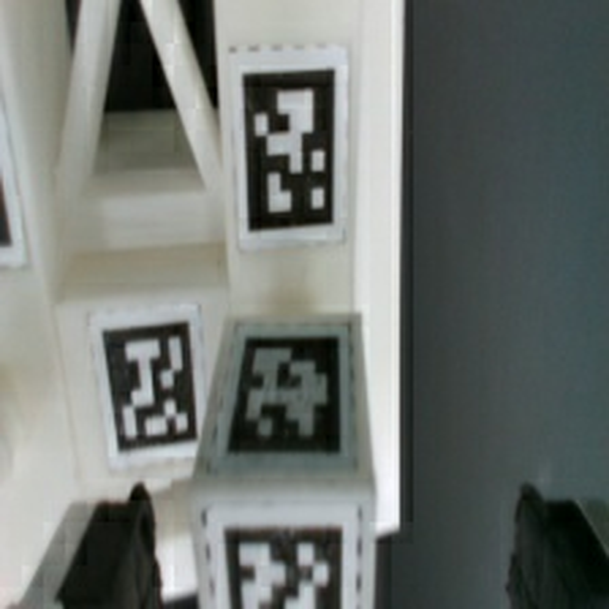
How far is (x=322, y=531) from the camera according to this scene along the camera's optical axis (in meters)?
0.074

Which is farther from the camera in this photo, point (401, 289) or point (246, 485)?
point (401, 289)

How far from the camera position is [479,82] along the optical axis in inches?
7.79

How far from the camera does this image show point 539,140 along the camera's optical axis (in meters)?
0.209

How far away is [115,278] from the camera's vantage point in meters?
0.105

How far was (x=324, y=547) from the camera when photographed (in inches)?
2.95

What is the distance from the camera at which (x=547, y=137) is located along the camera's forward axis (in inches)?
8.23

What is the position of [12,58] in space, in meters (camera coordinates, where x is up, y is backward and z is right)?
(0.028, -0.087, -0.060)

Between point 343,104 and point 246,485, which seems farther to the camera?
point 343,104

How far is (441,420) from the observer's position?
0.247 m

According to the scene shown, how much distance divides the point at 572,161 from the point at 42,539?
238 mm

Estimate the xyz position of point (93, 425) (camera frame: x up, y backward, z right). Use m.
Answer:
(-0.018, -0.110, -0.055)

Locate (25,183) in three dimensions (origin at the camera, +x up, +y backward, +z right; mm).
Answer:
(14, -93, -61)

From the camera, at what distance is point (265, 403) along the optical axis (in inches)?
3.26

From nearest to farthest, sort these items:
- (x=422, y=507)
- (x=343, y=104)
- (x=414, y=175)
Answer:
(x=343, y=104) < (x=414, y=175) < (x=422, y=507)

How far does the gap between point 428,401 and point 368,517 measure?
0.605 feet

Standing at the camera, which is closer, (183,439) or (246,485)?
(246,485)

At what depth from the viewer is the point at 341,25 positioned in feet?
0.301

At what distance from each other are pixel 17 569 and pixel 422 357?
0.185 metres

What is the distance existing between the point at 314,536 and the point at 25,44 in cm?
8.2

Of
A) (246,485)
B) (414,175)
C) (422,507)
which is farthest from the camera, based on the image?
(422,507)

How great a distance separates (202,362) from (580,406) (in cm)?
24.2

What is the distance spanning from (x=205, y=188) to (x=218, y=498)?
5.0 cm
